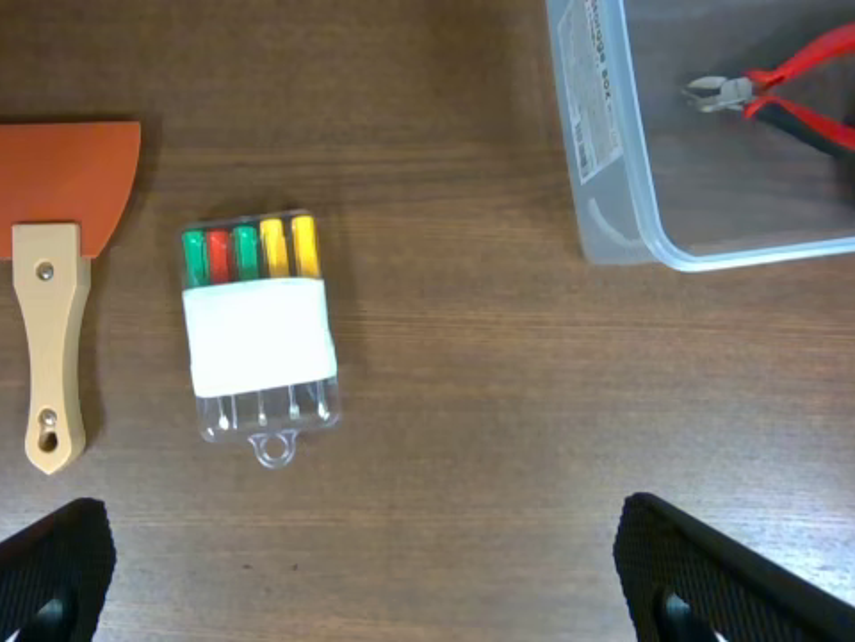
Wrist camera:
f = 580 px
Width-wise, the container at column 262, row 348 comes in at 69 millimeters.
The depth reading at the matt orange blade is 299 millimeters.
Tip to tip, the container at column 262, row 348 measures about 133 millimeters.
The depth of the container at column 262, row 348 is 282 millimeters.
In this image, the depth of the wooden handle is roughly 297 millimeters.
